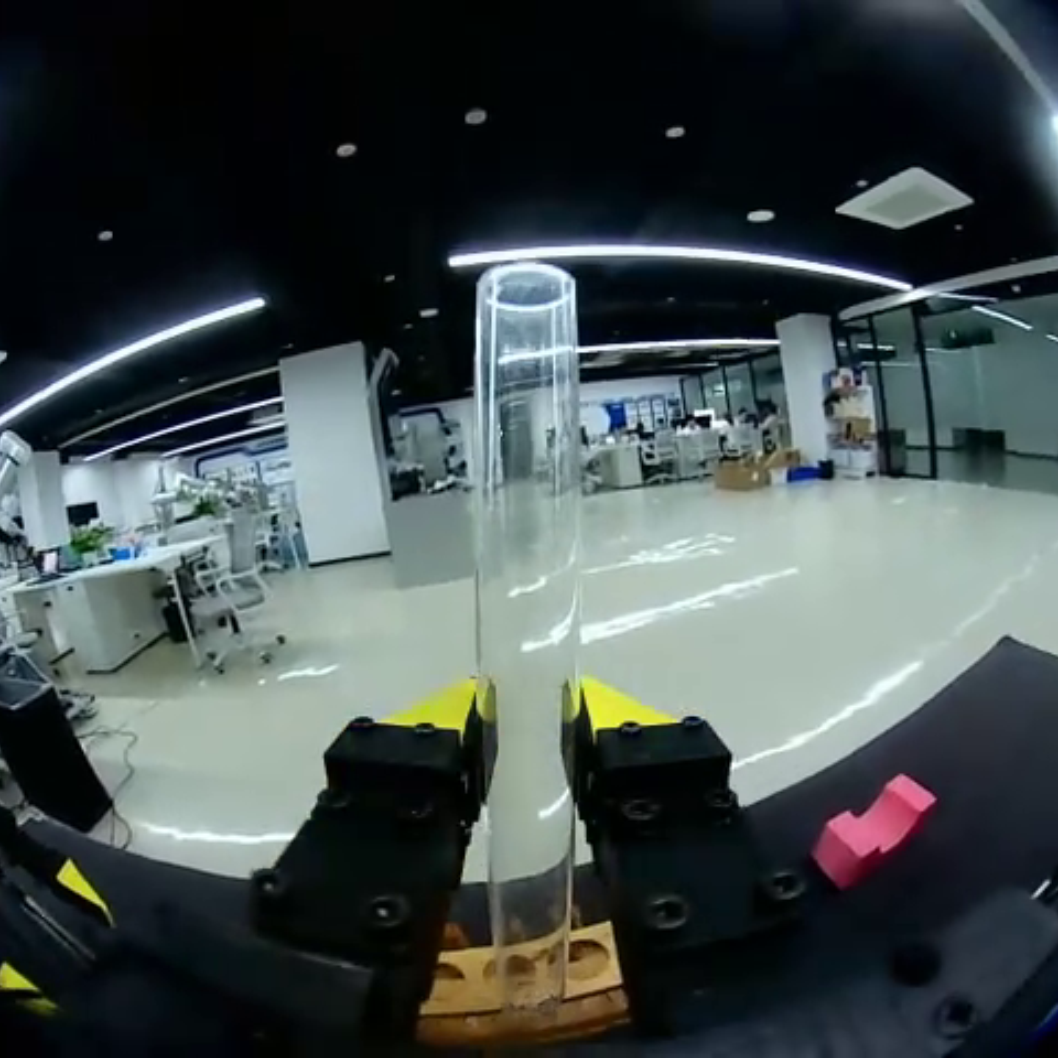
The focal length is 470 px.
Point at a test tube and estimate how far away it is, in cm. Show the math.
Position in the image: (530, 373)
Edges: (477, 638), (578, 638)
Span in pixels = 578 - 477 = 101 px
Actual span ≈ 2.0 cm
Distance = focal length · actual span / span in pixels = 470 · 2.0 / 101 = 9.3 cm
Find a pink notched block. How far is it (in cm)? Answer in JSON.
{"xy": [851, 843], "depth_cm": 17.9}
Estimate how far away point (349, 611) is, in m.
3.23
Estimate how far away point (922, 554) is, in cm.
259.8
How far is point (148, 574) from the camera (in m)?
2.69
